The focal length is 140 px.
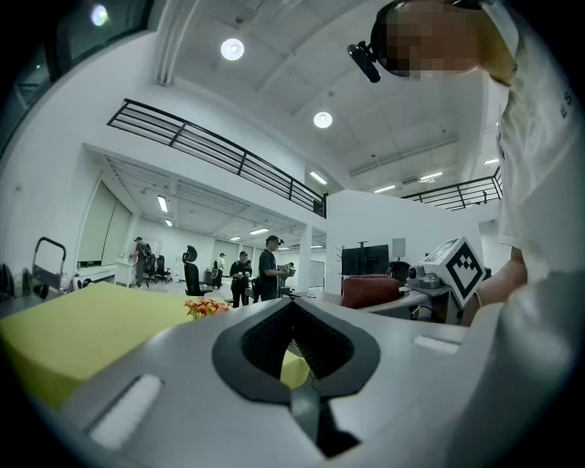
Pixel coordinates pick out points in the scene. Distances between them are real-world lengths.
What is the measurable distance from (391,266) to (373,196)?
343.8cm

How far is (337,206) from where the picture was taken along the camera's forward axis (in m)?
4.49

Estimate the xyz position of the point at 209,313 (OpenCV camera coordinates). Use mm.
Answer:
(-275, 276, 383)

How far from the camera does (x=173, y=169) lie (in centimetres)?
184.8

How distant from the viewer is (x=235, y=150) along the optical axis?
2.89 m

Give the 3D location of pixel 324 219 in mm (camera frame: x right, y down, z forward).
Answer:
(1124, -374, 4609)

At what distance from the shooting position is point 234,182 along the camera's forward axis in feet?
8.60

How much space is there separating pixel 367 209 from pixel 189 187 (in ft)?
15.56

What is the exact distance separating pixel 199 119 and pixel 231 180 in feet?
6.07

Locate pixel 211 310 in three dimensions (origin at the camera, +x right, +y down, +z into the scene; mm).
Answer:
(-270, 268, 388)

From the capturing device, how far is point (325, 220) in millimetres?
4616

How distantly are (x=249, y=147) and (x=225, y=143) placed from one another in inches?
28.18

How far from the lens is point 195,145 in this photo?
2.26 m

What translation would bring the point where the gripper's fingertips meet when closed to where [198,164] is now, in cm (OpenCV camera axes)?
(-174.6, -128.6, 204.4)

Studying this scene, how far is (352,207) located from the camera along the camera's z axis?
408.6 centimetres

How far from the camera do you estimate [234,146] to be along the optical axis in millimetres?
2789

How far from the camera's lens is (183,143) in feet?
6.77

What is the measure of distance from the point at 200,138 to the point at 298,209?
2.95 meters

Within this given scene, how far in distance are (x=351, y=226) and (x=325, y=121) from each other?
3.21 m
